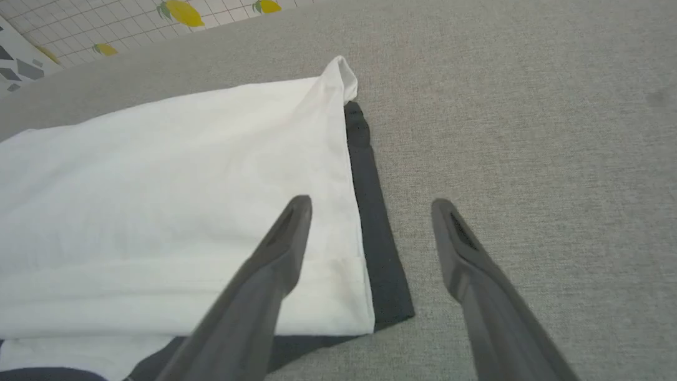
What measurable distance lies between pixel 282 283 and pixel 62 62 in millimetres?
1450

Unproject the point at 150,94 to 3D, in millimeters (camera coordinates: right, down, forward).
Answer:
(-192, -99, 318)

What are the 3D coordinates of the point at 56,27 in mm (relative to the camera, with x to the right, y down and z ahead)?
(-890, -512, 958)

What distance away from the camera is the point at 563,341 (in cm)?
12.0

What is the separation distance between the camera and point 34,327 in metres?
0.200

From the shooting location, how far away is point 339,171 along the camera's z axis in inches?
7.50

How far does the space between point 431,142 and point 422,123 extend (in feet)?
0.058

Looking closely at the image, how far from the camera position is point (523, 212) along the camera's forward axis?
148 mm

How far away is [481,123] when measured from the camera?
0.183m

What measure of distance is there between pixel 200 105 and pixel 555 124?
0.255m

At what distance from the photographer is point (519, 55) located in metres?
0.208

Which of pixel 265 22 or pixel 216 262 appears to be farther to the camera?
pixel 265 22

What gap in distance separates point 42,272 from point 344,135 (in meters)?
0.225

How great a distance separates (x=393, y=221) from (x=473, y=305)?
0.311 feet

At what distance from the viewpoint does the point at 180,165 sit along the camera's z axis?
231mm

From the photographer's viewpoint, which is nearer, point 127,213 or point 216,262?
point 216,262

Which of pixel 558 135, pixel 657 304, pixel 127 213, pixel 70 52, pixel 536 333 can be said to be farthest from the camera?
pixel 70 52

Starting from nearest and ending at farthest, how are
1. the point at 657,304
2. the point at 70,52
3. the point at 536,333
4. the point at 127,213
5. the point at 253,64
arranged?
the point at 536,333, the point at 657,304, the point at 127,213, the point at 253,64, the point at 70,52

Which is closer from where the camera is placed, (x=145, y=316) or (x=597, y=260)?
(x=597, y=260)

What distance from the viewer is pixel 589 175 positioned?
14.7 cm

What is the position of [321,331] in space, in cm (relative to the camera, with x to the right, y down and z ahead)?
(-0.8, 6.7, 15.0)

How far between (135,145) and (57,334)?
13.9 centimetres

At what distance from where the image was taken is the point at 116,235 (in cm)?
21.3
